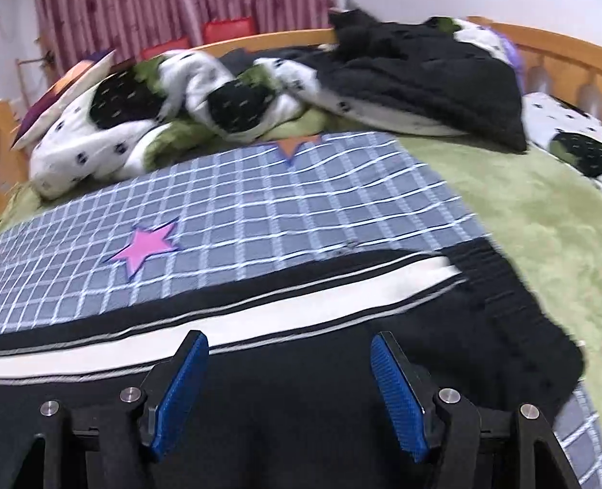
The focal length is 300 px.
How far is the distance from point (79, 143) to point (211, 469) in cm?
62.5

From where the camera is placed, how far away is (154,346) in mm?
208

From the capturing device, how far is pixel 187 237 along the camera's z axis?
359 millimetres

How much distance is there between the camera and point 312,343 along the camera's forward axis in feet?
0.66

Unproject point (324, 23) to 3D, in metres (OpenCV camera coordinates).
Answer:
(0.203, -1.785, 1.913)

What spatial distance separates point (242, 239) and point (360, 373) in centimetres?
21.4

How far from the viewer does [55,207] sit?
20.26 inches

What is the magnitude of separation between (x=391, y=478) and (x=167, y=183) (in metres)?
0.53

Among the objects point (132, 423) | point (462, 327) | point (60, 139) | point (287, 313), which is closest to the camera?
point (132, 423)

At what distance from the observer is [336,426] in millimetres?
159

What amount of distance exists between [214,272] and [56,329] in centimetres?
19.1

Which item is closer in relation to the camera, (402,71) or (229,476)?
(229,476)

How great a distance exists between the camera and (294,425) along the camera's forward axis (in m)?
0.16

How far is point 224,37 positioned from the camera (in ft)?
5.44

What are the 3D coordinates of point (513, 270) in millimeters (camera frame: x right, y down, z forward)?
(164, 17, 185)

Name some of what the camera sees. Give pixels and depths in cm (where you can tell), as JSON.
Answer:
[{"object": "black pants", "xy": [284, 327], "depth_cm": 21.1}, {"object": "black garment", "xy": [429, 76], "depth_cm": 51.4}, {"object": "checked blue sheet", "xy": [284, 201], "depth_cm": 40.1}, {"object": "green blanket", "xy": [574, 245]}, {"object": "pillow", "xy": [597, 158]}]

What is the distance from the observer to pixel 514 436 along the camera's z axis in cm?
5.2

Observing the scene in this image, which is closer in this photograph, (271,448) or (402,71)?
(271,448)
